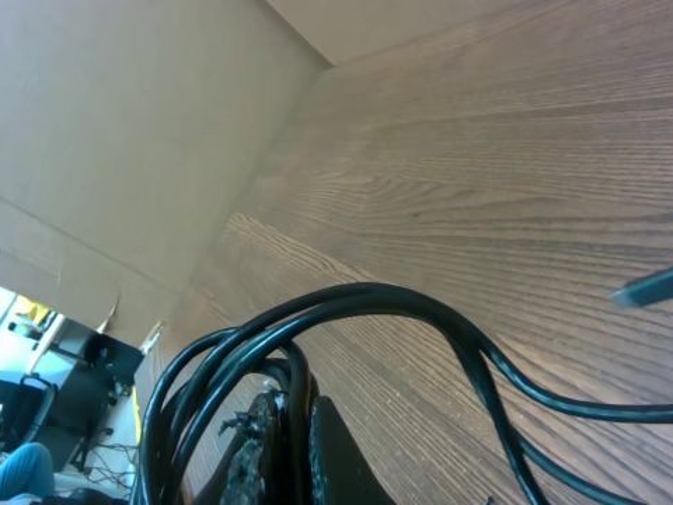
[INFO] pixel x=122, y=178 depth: 89.0 cm
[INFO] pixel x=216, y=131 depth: 96.0 cm
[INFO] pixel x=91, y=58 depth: 82.3 cm
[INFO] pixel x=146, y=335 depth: 97.5 cm
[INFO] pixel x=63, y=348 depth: 323.9 cm
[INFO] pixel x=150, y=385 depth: 86.4 cm
